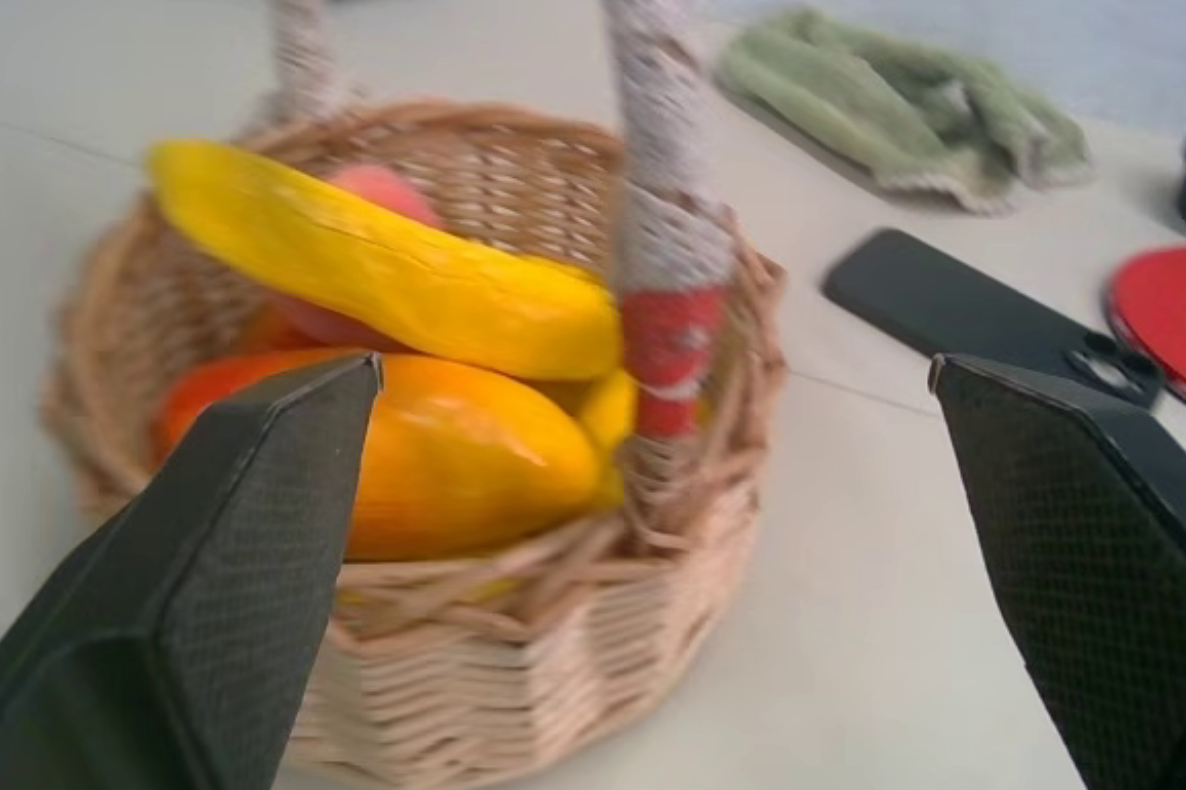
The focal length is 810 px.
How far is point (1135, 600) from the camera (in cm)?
6.4
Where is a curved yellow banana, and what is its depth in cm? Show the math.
Pixel: (448, 296)
Edge pixels: (362, 320), (400, 216)
Span in pixels = √((400 − 362)² + (320 − 216)²) = 111 px
Actual span ≈ 3.1 cm
Depth = focal length × actual span ÷ span in pixels = 810 × 3.1 ÷ 111 = 22.6 cm
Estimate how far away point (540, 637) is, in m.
0.166
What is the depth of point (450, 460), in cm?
20.1
